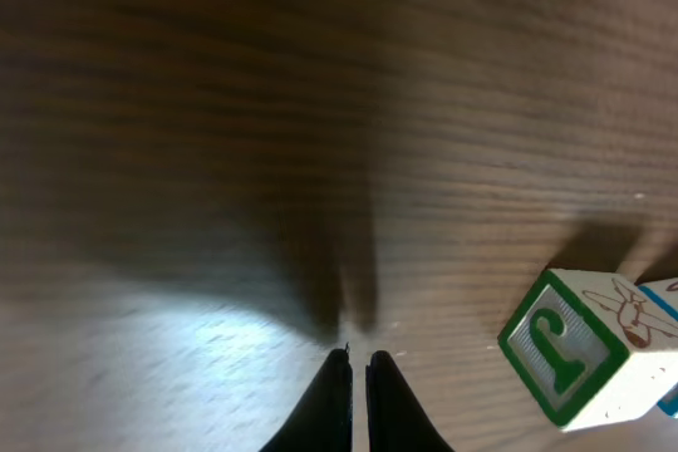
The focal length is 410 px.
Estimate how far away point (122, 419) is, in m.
0.09
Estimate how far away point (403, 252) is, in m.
0.09
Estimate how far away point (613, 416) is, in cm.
10.3
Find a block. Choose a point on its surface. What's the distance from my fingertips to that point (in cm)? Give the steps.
Where the fingertips would meet: at (355, 371), depth ≈ 9.5 cm
Block: at (600, 352), depth ≈ 9.3 cm
Ahead = object depth - fingertip depth = 9.3 - 9.5 = -0.2 cm
Right of the fingertips ≈ 5.6 cm
Down from the fingertips ≈ -0.5 cm
Straight-line distance = √(ahead² + right² + down²) = √((-0.2)² + 5.6² + (-0.5)²) = 5.6 cm
